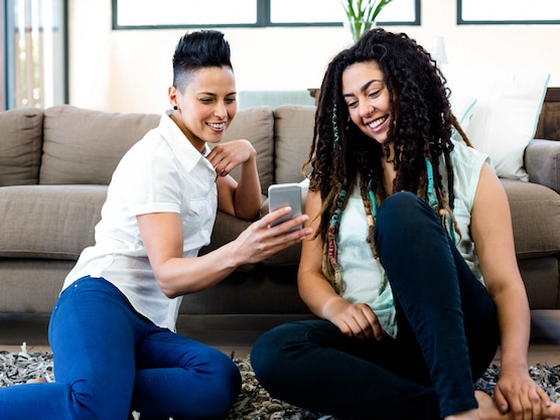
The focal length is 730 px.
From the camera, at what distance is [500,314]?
139cm

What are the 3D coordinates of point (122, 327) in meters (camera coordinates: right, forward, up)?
(-0.31, 1.43, -0.23)

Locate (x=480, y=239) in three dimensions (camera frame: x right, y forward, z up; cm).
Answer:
(41, 150, -6)

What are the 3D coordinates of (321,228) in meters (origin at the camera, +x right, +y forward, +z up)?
(0.09, 1.62, -0.04)

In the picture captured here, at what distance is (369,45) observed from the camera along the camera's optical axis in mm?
1573

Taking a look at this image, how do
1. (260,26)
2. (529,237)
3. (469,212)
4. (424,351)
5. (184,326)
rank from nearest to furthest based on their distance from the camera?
(424,351) → (469,212) → (529,237) → (184,326) → (260,26)

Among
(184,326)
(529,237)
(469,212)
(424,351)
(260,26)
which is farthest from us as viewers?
(260,26)

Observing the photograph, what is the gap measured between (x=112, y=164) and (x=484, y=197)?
1.56 meters

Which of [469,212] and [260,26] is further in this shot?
[260,26]

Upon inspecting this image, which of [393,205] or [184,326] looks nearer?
[393,205]

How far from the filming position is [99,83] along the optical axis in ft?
19.3

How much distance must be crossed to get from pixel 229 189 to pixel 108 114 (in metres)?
1.01

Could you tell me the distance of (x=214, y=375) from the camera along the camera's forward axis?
1452 mm

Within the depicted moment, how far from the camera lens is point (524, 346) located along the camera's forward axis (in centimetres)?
133

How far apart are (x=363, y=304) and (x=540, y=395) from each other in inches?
14.8

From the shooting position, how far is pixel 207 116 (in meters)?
1.59

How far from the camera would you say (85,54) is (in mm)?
5737

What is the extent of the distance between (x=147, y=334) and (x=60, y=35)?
15.1ft

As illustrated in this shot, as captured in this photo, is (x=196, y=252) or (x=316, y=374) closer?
(x=316, y=374)

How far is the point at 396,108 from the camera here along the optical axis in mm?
1562

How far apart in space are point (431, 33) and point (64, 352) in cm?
490

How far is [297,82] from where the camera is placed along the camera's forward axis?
588 cm

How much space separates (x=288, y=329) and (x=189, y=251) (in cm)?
33
